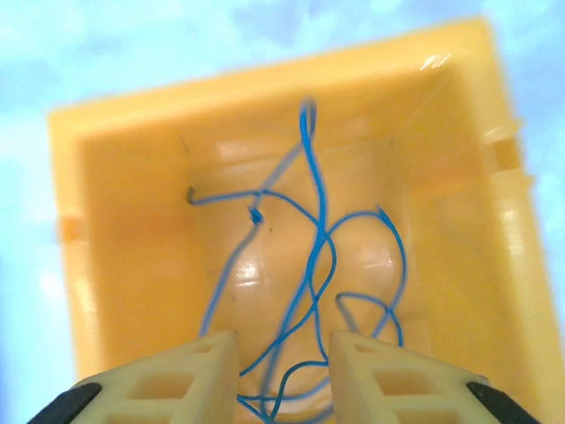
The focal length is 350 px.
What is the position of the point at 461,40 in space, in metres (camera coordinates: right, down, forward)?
(0.044, -0.043, 0.084)

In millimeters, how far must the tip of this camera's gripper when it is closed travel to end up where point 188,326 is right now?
62

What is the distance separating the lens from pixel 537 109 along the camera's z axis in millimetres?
153

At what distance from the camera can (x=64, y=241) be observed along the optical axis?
0.095 meters

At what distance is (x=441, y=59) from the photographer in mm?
85

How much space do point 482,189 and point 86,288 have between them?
4.25 inches

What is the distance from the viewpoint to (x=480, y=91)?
0.083m

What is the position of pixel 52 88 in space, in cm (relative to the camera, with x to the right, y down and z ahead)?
(-12.3, -6.8, 18.4)

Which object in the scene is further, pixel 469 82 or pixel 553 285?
pixel 553 285

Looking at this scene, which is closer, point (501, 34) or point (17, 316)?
point (501, 34)

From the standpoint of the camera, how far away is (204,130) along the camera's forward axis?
10.6cm

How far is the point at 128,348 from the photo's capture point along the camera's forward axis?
0.335 feet

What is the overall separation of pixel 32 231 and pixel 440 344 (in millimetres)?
206

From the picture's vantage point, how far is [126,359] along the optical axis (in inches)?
3.95

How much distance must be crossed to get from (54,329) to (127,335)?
108 mm

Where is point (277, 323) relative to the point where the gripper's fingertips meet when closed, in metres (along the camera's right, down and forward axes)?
(-0.003, 0.015, 0.069)

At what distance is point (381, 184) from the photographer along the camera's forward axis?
158mm

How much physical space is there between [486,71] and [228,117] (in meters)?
0.067

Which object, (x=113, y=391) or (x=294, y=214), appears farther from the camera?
(x=294, y=214)

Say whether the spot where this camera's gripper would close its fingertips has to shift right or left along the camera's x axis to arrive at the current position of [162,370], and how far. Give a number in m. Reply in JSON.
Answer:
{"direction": "left", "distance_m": 0.025}

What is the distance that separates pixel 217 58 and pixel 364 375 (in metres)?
0.159

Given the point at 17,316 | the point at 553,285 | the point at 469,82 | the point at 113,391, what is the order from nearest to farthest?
the point at 113,391 < the point at 469,82 < the point at 553,285 < the point at 17,316

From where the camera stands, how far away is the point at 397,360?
72 mm

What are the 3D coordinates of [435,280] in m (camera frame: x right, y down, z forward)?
(0.060, 0.026, 0.136)

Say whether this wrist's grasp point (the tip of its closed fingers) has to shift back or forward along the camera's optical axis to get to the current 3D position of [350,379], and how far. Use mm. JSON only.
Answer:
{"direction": "back", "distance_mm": 25}

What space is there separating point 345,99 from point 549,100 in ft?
0.377

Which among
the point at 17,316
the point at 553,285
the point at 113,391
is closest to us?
the point at 113,391
